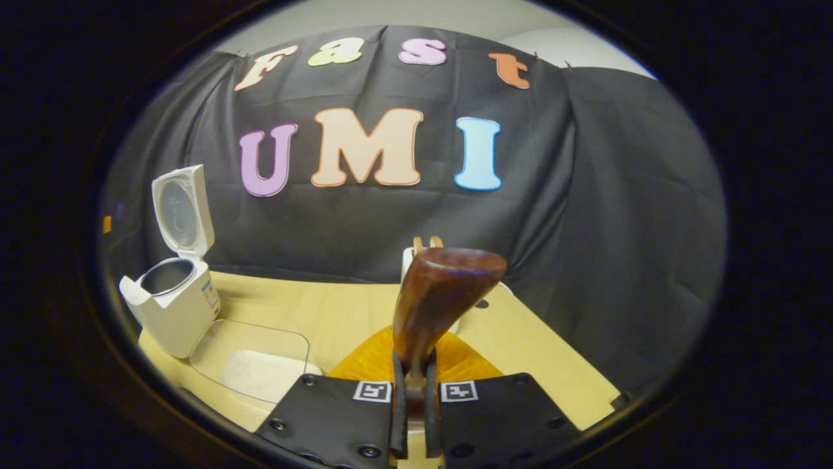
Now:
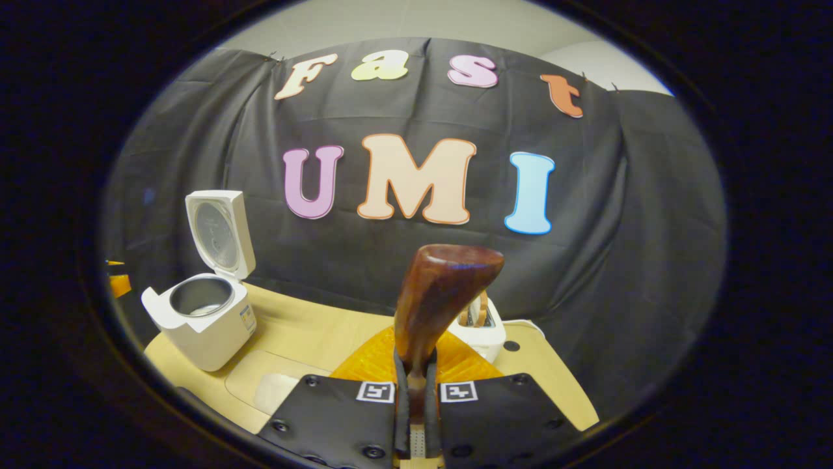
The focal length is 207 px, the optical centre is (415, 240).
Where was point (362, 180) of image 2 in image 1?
[315, 151]
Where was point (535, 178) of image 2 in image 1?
[482, 139]
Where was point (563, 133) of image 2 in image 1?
[509, 101]
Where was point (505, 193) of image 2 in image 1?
[453, 154]
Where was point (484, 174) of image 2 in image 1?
[432, 138]
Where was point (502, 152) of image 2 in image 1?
[448, 118]
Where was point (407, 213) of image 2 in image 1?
[359, 178]
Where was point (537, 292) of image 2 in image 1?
[498, 249]
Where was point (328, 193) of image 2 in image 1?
[283, 168]
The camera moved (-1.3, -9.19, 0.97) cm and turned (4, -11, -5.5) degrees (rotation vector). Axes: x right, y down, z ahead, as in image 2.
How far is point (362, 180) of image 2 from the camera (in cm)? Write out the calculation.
Match in image 1: (315, 151)
Lens distortion: too large to triangulate
Depth by eye ≈ 62.4 cm
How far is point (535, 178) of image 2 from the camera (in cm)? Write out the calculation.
Match in image 1: (482, 139)
Lens distortion: too large to triangulate
Depth by eye ≈ 56.8 cm
